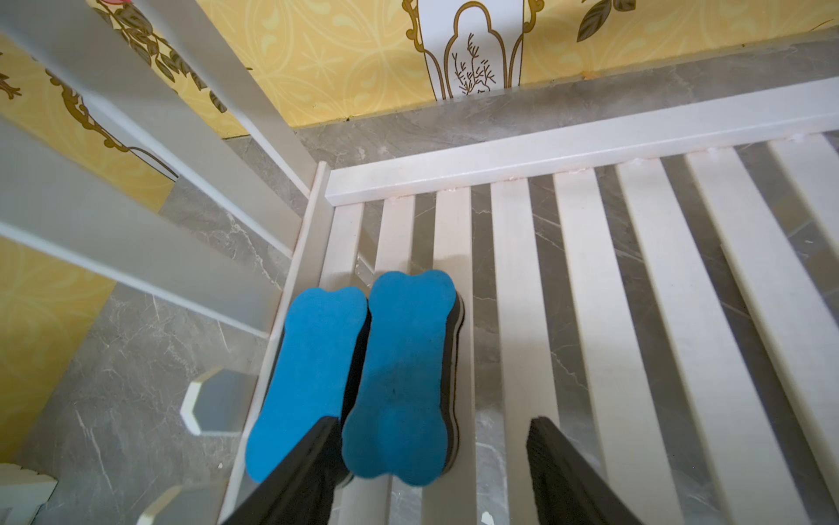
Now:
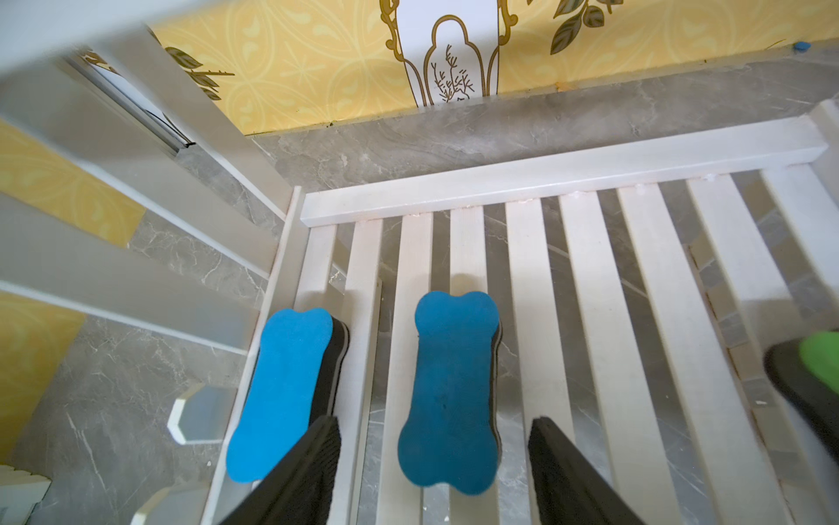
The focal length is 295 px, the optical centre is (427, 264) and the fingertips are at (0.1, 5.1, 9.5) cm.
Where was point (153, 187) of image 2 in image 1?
[171, 136]
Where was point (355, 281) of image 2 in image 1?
[386, 262]
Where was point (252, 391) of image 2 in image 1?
[275, 378]
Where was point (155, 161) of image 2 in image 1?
[174, 109]
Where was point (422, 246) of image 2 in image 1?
[460, 225]
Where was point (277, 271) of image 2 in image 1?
[301, 250]
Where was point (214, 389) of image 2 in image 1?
[233, 373]
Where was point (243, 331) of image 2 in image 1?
[265, 312]
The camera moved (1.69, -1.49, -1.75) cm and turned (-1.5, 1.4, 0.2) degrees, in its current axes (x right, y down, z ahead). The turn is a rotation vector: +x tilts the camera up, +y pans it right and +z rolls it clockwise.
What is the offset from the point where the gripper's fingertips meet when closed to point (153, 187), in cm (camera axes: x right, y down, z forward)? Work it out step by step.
Match in image 1: (171, 136)
Lens distortion: small
With the camera's turn undone = (171, 136) rotated by (1.5, -1.4, -0.2) degrees = (154, 125)
Disparity in y = 125 - 187 = -62 px
Pixels from centre = 125 - 264 = -139 px
Depth = (focal length · move down - pixels from centre · move ahead) / disparity = (295 · (-1.49) - (-139) · (-1.75)) / (-62) = (-439.55 - 243.25) / (-62) = -682.8 / (-62) = 11.0 cm
Right of the camera ≈ -10.3 cm
Down from the camera ≈ -2.7 cm
From the fingertips = (right, down, depth) - fingertips = (-10.3, -2.7, 11.0) - (0.1, 5.1, 9.5) = (-10.4, -7.8, 1.5) cm
Between the fingers? no
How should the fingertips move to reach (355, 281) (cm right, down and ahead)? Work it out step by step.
Match in image 1: (386, 262)
Lens distortion: small
With the camera's turn undone = (386, 262) rotated by (1.5, -1.4, -0.2) degrees = (379, 254)
Disparity in y = 254 - 281 = -27 px
Pixels from centre = 254 - 264 = -10 px
Depth = (focal length · move down - pixels from centre · move ahead) / disparity = (295 · (-1.49) - (-10) · (-1.75)) / (-27) = (-439.55 - 17.5) / (-27) = -457.05 / (-27) = 16.9 cm
Right of the camera = (x - centre x) · depth / focal length = (355 - 427) · 16.9 / 295 = -4.1 cm
Down from the camera = (y - centre y) · depth / focal length = (281 - 264) · 16.9 / 295 = 1.0 cm
From the fingertips = (right, down, depth) - fingertips = (-4.1, 1.0, 16.9) - (0.1, 5.1, 9.5) = (-4.2, -4.1, 7.4) cm
Between the fingers? no
